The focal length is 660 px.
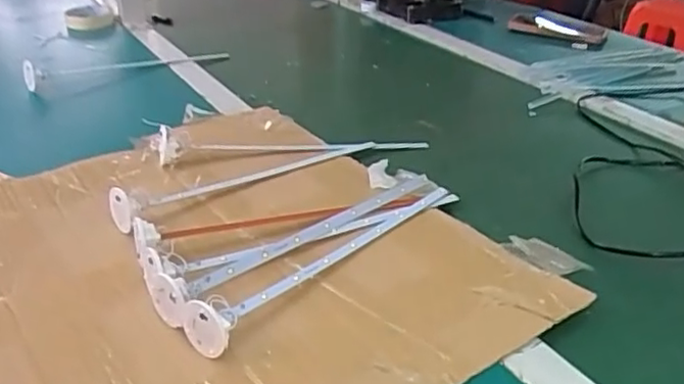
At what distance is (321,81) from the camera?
51.79 inches

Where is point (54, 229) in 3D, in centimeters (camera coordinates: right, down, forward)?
(-25.2, 3.3, 57.8)

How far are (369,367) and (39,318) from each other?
246mm

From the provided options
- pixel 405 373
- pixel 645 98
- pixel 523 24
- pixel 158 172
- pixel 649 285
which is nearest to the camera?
pixel 405 373

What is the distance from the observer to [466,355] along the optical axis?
16.99 inches

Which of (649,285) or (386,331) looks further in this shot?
(649,285)

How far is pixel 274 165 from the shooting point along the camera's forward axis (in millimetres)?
686

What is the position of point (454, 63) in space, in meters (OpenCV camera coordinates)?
(0.191, -0.216, 1.112)

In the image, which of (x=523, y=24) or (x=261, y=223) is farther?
(x=523, y=24)

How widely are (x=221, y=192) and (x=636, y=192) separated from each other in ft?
1.454

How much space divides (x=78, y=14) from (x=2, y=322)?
958 millimetres

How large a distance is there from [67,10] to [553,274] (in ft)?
3.678

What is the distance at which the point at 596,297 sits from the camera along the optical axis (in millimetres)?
492

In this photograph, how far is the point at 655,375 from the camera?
44.5 centimetres

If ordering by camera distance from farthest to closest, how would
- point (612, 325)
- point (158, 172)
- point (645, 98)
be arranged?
point (645, 98) → point (158, 172) → point (612, 325)

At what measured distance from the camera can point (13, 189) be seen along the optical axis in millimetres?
620

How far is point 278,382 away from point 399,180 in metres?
0.285

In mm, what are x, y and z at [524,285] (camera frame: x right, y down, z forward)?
(138, 70, 497)

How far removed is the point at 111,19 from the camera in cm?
127.1

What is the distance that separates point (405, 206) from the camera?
0.598m

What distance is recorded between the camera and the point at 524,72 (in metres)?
0.989

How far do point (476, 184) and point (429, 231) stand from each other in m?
0.192

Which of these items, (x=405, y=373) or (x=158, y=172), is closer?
(x=405, y=373)
